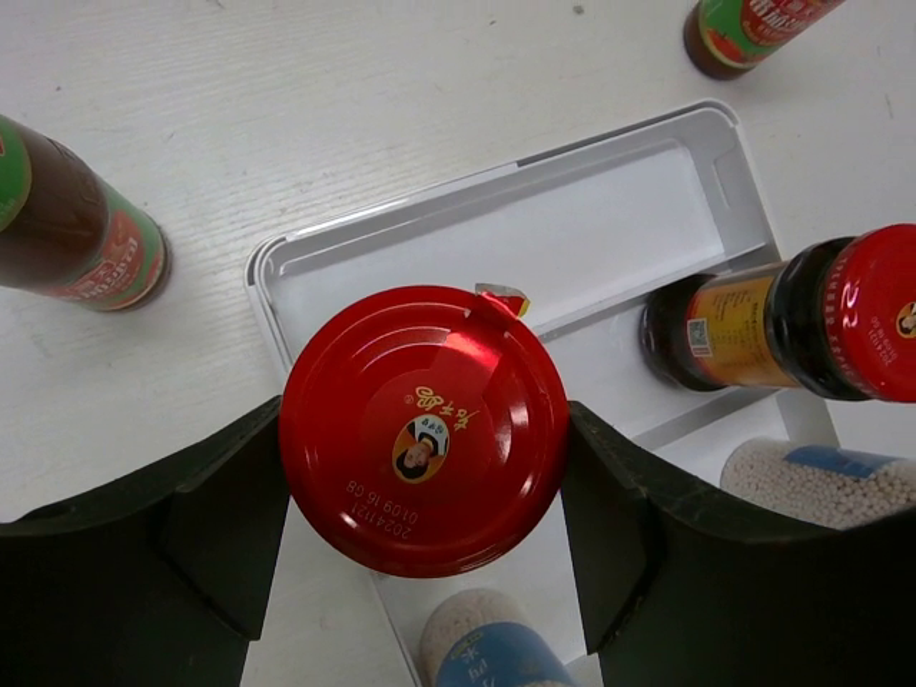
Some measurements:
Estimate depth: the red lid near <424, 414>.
4.8 inches
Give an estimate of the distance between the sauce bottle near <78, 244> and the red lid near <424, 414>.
5.6 inches
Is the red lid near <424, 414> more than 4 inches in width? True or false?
false
